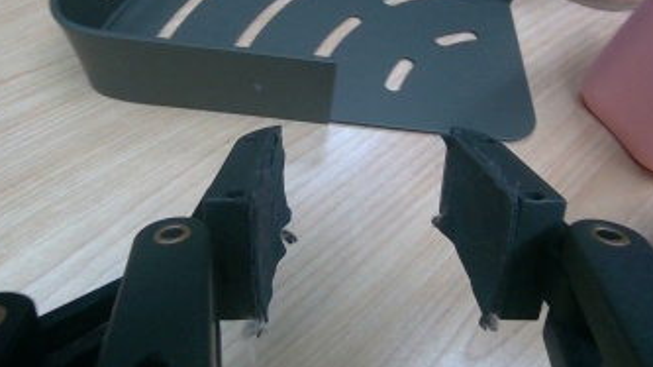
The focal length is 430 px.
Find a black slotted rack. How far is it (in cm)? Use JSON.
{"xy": [308, 16], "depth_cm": 24.0}
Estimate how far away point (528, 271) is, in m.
0.077
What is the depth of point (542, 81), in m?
0.226
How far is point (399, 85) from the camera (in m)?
0.217
